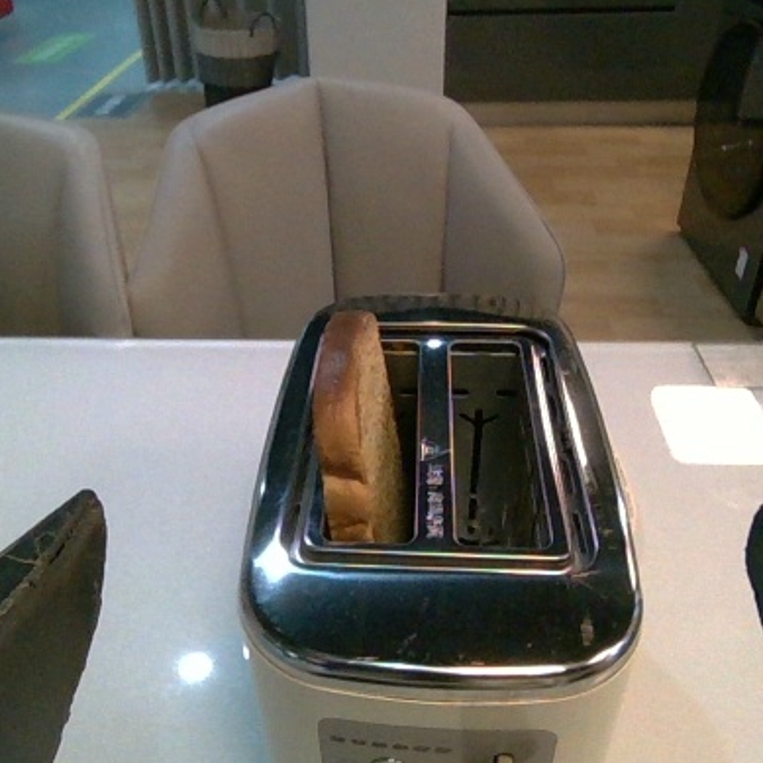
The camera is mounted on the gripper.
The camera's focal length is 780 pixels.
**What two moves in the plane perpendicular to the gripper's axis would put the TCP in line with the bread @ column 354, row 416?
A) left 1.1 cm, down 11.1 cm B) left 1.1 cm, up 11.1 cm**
A

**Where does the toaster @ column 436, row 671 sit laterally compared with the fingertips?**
Right 1.7 cm

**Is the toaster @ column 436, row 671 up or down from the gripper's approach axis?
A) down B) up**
A

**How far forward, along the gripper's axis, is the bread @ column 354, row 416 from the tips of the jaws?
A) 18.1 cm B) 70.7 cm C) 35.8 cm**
A

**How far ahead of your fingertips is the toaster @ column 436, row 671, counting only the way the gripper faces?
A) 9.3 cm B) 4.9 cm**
A

